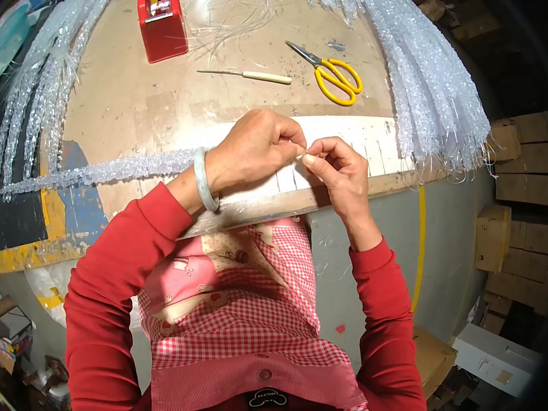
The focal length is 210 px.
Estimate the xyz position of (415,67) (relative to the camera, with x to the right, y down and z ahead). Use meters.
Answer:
(0.330, -0.308, 0.318)

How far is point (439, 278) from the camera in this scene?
5.144 feet

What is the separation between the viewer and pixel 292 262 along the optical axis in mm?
489

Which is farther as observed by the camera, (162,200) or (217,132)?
(217,132)

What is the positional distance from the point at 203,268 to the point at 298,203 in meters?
0.203

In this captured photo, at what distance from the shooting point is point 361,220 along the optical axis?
26.9cm

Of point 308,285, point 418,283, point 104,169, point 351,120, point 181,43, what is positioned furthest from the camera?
point 418,283

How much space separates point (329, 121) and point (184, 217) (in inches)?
10.75

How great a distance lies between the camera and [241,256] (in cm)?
44.4

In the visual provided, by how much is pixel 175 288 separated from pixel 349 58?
0.585 m

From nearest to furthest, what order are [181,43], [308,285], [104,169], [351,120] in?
[104,169]
[181,43]
[351,120]
[308,285]

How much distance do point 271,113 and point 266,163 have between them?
53 mm

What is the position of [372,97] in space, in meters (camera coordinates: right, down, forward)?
(0.207, -0.220, 0.358)

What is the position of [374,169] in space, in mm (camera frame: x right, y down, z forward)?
(186, -66, 353)

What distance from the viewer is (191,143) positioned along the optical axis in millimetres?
273

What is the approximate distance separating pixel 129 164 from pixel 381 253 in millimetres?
372

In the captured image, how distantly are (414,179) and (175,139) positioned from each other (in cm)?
46.3

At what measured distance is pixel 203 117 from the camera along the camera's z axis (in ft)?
0.911

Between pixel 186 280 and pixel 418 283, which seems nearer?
pixel 186 280

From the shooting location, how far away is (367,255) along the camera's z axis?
0.941ft

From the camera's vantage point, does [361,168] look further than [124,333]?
Yes

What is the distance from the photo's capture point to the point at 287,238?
541 mm

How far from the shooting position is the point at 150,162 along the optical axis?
9.12 inches
